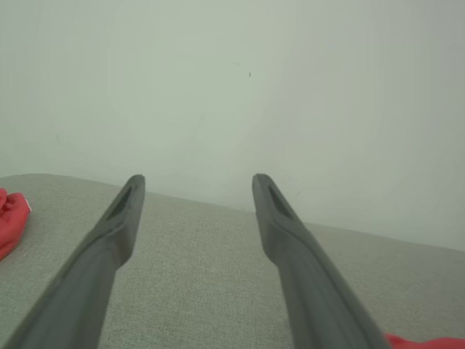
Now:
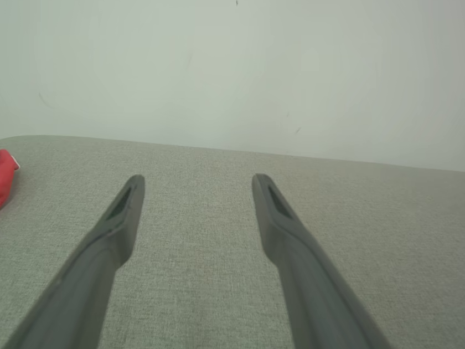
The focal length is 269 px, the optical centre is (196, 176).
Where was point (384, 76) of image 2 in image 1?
[381, 152]
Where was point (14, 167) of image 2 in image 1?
[27, 211]
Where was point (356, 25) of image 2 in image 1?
[356, 104]
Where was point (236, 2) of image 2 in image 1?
[248, 75]
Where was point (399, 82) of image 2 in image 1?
[395, 158]
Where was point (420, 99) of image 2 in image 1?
[415, 176]
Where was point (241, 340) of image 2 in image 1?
out of view
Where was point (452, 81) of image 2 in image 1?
[446, 161]
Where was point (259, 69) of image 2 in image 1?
[265, 134]
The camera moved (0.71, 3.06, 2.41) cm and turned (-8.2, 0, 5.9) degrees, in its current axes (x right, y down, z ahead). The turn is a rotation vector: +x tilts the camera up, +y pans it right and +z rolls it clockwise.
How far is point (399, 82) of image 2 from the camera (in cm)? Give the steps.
Same point in image 1: (395, 158)
Lens distortion: too large to triangulate
Depth by eye ≈ 58.1 cm
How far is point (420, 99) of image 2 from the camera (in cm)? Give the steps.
Same point in image 1: (415, 176)
Lens distortion: too large to triangulate
Depth by eye ≈ 59.9 cm
